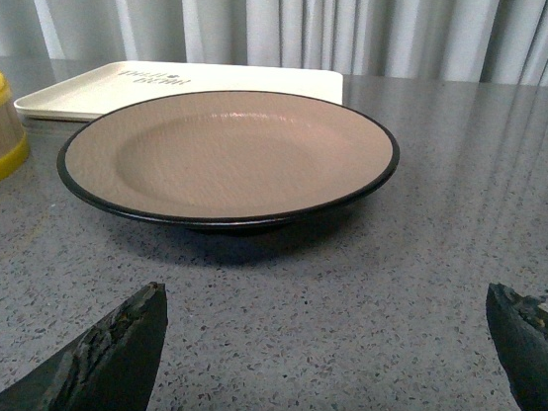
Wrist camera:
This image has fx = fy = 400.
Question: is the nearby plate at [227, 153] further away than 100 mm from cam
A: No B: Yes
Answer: B

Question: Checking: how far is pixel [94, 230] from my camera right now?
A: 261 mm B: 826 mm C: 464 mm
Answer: A

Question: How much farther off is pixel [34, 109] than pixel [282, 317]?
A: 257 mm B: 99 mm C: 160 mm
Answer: A

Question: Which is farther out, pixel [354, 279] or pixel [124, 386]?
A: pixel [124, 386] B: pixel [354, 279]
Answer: B

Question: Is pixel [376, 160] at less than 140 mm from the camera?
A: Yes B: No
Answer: B

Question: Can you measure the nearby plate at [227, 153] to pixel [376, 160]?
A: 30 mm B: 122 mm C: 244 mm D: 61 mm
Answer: B

